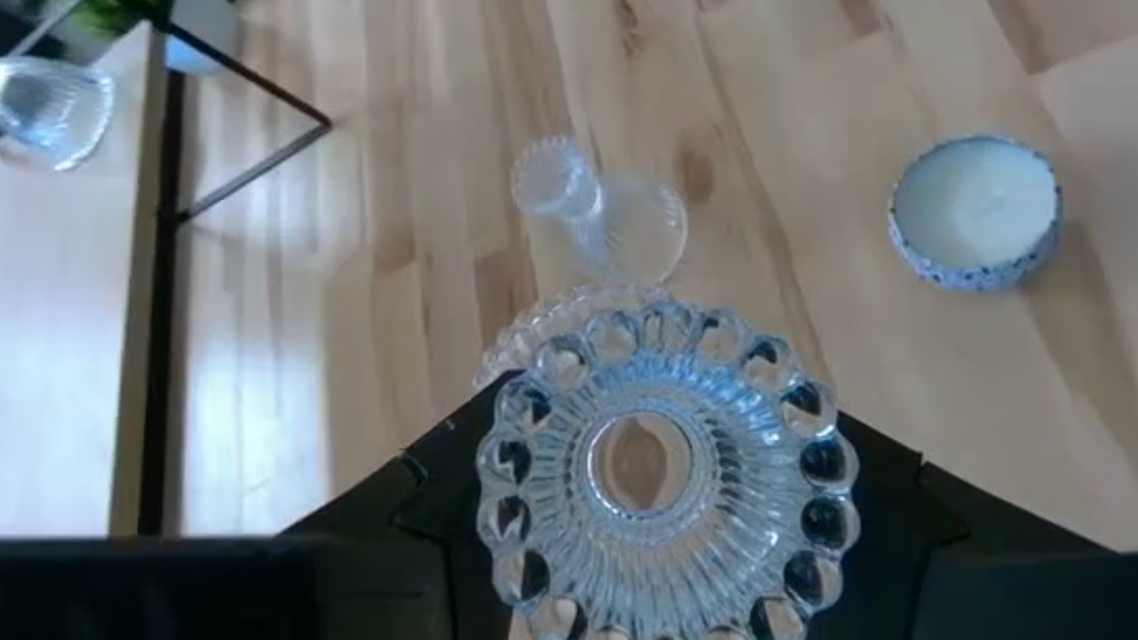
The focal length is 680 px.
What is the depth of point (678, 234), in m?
0.364
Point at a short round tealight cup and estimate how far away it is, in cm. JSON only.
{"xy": [976, 197], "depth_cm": 27.3}
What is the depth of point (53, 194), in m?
0.425
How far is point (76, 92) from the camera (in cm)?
41.6
